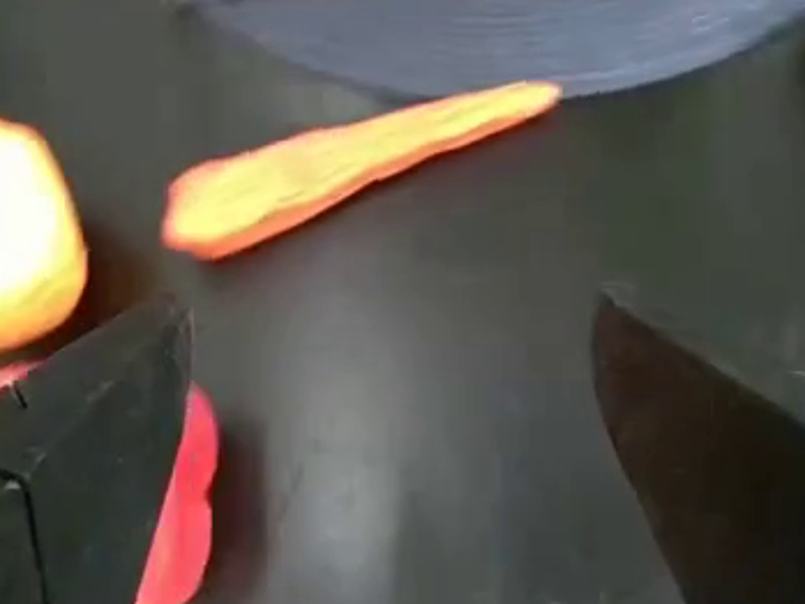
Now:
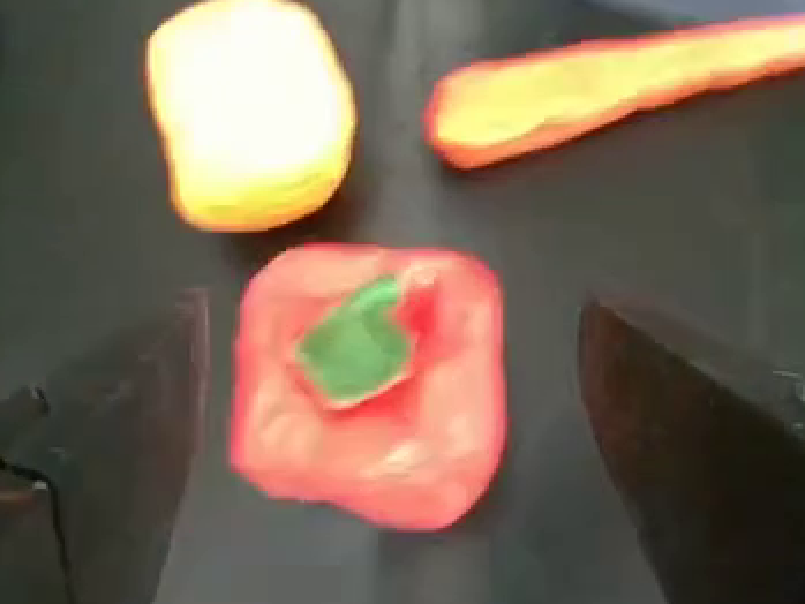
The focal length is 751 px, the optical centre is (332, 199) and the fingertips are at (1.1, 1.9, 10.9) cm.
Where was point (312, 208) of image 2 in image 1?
[58, 320]
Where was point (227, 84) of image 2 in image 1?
out of view
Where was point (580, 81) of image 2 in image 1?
[303, 167]
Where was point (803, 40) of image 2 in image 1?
[509, 105]
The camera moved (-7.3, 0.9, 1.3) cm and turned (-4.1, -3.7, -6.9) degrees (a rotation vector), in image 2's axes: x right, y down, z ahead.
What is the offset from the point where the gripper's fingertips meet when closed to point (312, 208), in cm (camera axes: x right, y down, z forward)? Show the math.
Match in image 1: (58, 320)
Lens distortion: small
Corrected for the turn = (58, 320) rotated by (4.1, 3.7, 6.9) degrees = (105, 234)
Shift in x = 105 - 312 = -207 px
Pixels from centre = 105 - 332 = -227 px
Depth = (focal length · move right - pixels from centre · move ahead) / shift = (751 · (-7.3) - (-227) · 1.3) / (-207) = (-5482.3 - (-295.1)) / (-207) = -5187.2 / (-207) = 25.1 cm
Right of the camera = (x - centre x) · depth / focal length = (312 - 332) · 25.1 / 751 = -0.7 cm
Down from the camera = (y - centre y) · depth / focal length = (208 - 199) · 25.1 / 751 = 0.3 cm
From the fingertips = (right, down, depth) - fingertips = (-0.7, 0.3, 25.1) - (1.1, 1.9, 10.9) = (-1.8, -1.6, 14.2) cm
Would the fingertips close on that exact spot? no
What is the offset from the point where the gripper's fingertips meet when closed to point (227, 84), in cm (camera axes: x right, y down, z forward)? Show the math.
Match in image 1: out of view, so can't triangulate
Depth ≈ 22.2 cm
Right of the camera = (x - centre x) · depth / focal length = (227 - 332) · 22.2 / 751 = -3.1 cm
Down from the camera = (y - centre y) · depth / focal length = (84 - 199) · 22.2 / 751 = -3.4 cm
From the fingertips = (right, down, depth) - fingertips = (-3.1, -3.4, 22.2) - (1.1, 1.9, 10.9) = (-4.2, -5.3, 11.3) cm
Would the fingertips close on that exact spot? no
